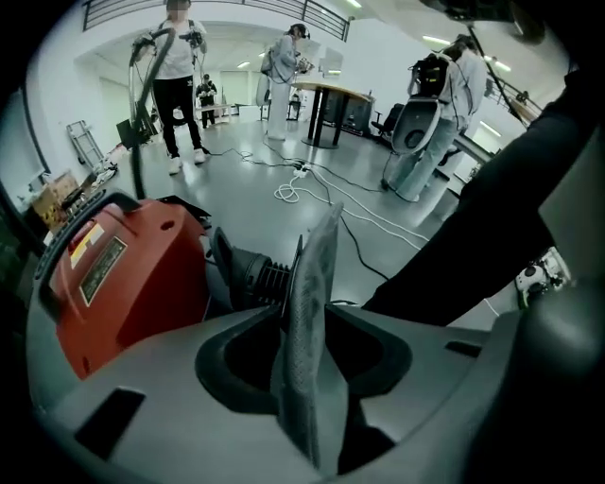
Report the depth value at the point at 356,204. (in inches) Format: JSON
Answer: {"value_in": 37.1}
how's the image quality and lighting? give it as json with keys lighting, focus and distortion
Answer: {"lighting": "bright indoor ceiling lights with a cool greenish tint", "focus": "a bit soft overall", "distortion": "strong fisheye with dark corners"}
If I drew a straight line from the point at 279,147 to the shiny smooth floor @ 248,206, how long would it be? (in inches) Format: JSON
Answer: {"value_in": 46.2}
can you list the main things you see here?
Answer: a red and grey machine, gripper parts, a dark arm-like shape, cables on the floor, a table with a wooden-looking edge, a hand truck, some boxes and a few people.
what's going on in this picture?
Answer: it's a fisheye view from a gripper in a big indoor room, with a red and grey machine up close and several people standing around farther back.
